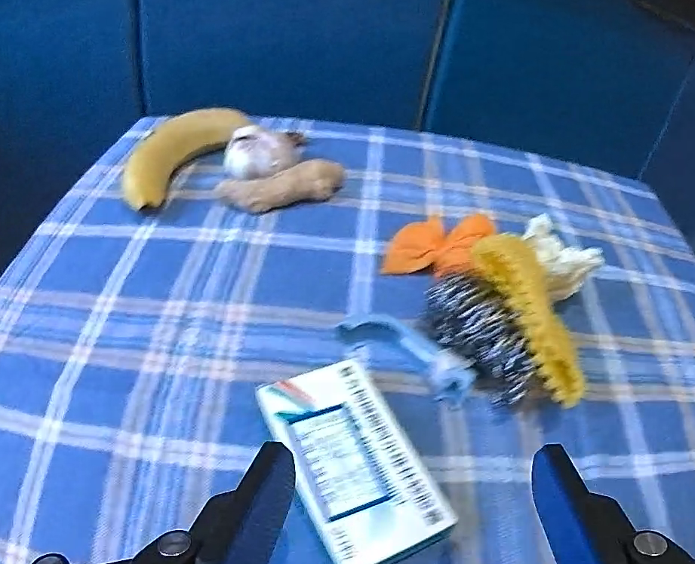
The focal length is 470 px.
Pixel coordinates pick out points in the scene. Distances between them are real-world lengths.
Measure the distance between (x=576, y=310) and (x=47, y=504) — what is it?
0.32 meters

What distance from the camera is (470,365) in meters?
0.21

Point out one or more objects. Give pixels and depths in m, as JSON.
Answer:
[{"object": "yellow brush", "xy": [527, 312], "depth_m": 0.197}, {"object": "white-and-teal carton", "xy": [353, 479], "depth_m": 0.170}, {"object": "steel scourer", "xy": [481, 335], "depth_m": 0.214}, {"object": "checked tablecloth", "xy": [127, 342], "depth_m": 0.233}, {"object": "orange scrap", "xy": [440, 244], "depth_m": 0.281}, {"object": "banana", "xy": [172, 154], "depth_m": 0.339}]

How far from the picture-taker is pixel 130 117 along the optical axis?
537mm

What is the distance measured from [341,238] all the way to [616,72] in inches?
23.62

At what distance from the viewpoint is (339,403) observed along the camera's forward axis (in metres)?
0.20

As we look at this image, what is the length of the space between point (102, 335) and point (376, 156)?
25.8cm

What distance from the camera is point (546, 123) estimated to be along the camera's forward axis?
0.66m

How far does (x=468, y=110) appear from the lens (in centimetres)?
62.8

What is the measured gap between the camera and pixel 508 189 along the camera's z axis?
1.222 feet

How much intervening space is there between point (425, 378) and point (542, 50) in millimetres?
562

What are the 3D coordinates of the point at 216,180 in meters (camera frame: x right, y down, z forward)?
(-0.103, -0.080, 0.349)

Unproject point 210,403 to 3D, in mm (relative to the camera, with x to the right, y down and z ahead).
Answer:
(-67, 56, 212)

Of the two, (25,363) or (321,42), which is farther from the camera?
(321,42)

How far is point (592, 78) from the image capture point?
60.4 cm

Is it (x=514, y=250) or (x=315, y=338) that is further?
(x=315, y=338)

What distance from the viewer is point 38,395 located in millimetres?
203

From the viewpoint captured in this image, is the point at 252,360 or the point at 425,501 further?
the point at 252,360
